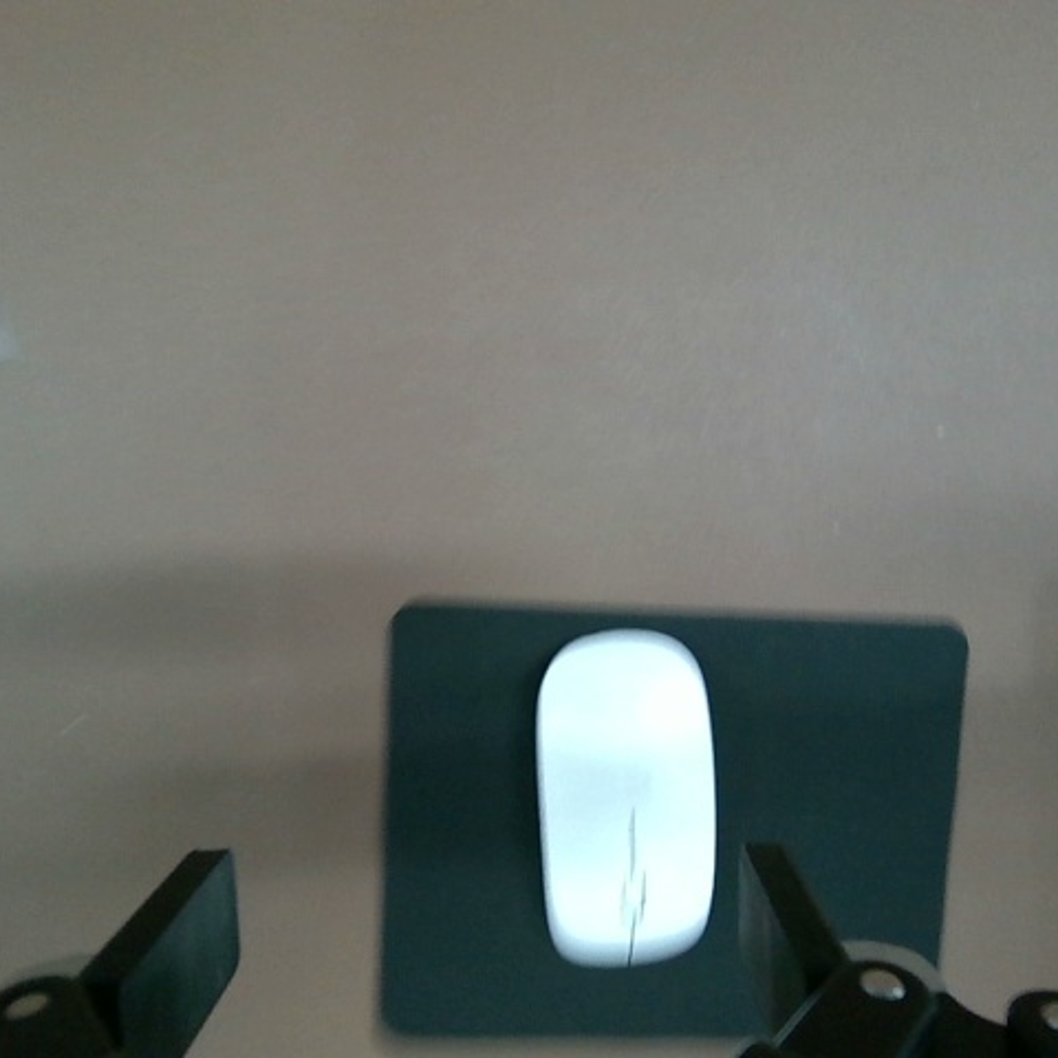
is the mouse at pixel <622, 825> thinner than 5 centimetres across no
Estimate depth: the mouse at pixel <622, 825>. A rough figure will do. 0.29 metres
